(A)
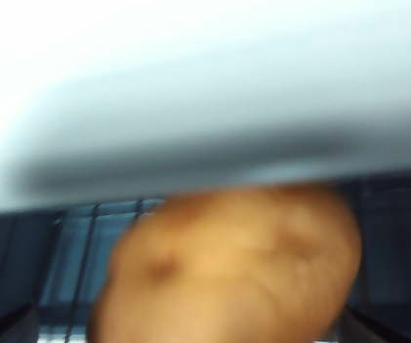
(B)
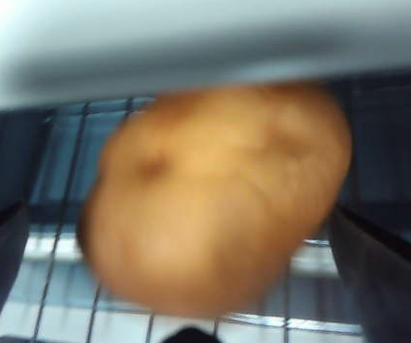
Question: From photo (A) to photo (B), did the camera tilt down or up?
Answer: Down.

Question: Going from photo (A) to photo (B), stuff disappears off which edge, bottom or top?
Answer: Top.

